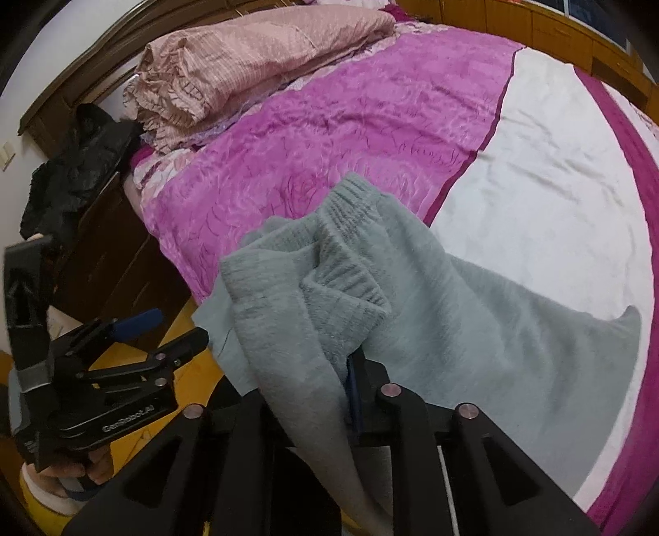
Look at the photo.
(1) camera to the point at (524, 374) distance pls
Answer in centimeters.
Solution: 10.6 centimeters
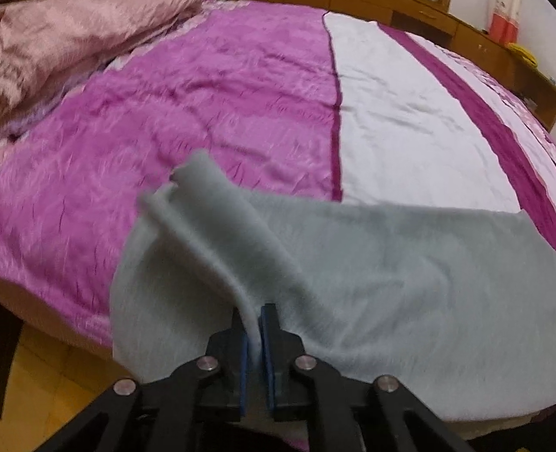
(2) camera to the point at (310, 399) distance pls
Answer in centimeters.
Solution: 6.2 centimeters
